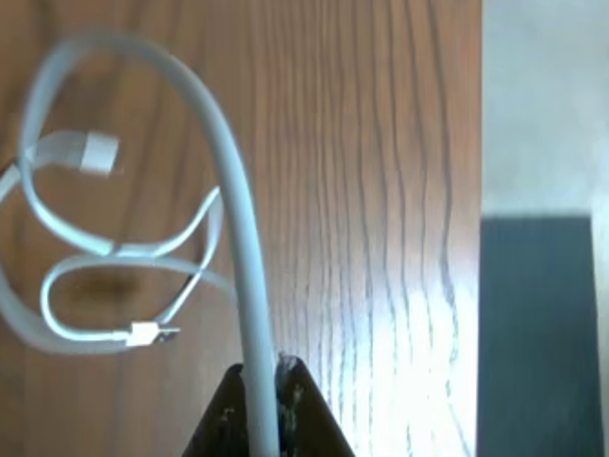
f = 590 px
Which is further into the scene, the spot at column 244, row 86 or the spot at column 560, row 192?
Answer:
the spot at column 560, row 192
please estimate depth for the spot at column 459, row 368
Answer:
377mm
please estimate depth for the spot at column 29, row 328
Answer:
309mm
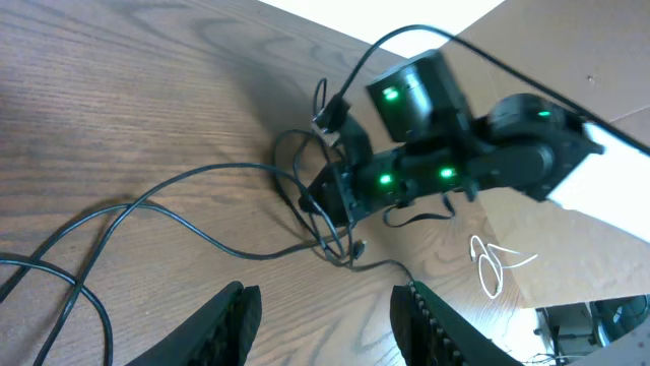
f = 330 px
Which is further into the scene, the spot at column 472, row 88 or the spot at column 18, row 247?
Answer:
the spot at column 472, row 88
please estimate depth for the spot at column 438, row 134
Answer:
277mm
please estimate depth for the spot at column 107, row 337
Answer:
259mm
